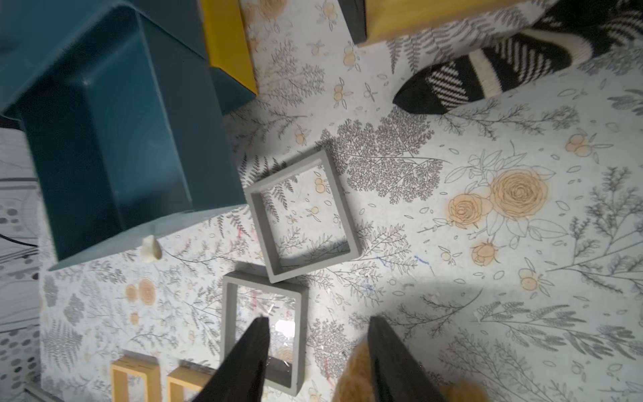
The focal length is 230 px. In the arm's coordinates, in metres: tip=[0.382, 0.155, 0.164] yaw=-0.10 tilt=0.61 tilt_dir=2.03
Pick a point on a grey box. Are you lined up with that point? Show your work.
Grey box: at (280, 272)
Spot straight below the gripper: (370, 259)
Offset right in the image ≈ -0.100 m
Offset up in the image ≈ -0.019 m
Image right, in the arm's axes = (cos(yaw), sin(yaw)) = (cos(-0.10), sin(-0.10)) = (0.995, -0.100)
Image up, in the arm's axes = (-sin(yaw), cos(yaw)) = (0.100, 0.995)
Move = offset right × image right + offset up × image up = -0.100 × (0.995, -0.100) + (-0.019) × (0.100, 0.995) = (-0.101, -0.009) m
Goal = tip + move = (0.382, 0.155) + (-0.101, -0.009) = (0.281, 0.146) m
Distance to move = √((-0.101)² + (-0.009)²) = 0.101 m
Lined up (within 0.02 m)? 0.101 ≥ 0.02, so no
